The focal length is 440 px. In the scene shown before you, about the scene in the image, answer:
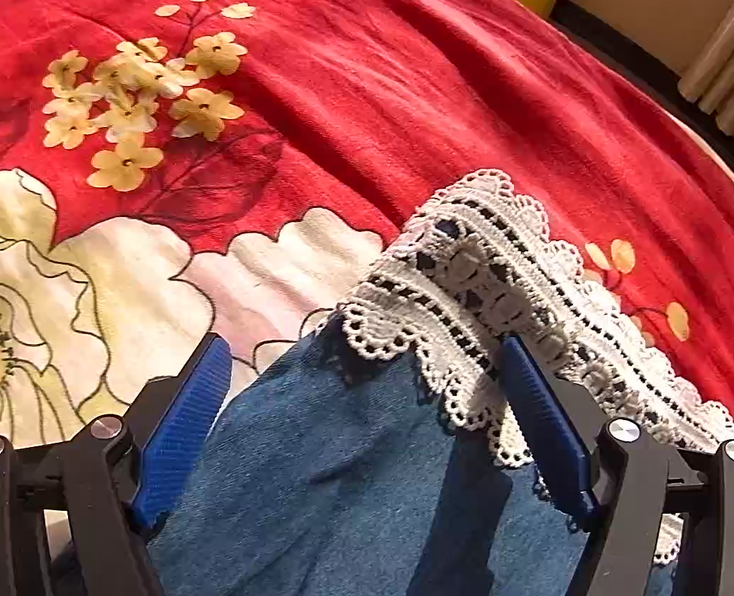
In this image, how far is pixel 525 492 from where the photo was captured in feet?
0.355

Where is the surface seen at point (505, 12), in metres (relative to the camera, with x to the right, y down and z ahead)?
(0.081, -0.160, 0.202)

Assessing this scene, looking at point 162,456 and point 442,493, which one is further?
point 442,493

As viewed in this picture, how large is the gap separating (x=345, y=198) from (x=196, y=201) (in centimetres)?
5.1

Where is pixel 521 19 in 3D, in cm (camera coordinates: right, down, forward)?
(9.0, -15.6, 20.2)

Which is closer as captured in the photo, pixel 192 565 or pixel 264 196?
pixel 192 565

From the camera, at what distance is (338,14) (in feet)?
0.583

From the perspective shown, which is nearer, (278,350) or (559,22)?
(278,350)

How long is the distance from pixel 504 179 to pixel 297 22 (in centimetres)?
12.9

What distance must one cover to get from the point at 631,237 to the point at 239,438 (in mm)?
167

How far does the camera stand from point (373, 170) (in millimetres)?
148

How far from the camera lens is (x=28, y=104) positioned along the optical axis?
0.142 meters

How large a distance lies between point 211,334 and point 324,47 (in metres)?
0.134

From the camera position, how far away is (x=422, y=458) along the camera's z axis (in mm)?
105

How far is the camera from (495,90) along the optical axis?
17.5 centimetres

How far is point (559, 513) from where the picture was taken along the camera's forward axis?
107 millimetres

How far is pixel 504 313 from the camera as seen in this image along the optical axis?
11.6cm

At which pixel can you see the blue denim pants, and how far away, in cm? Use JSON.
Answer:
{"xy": [306, 545], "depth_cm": 9.1}
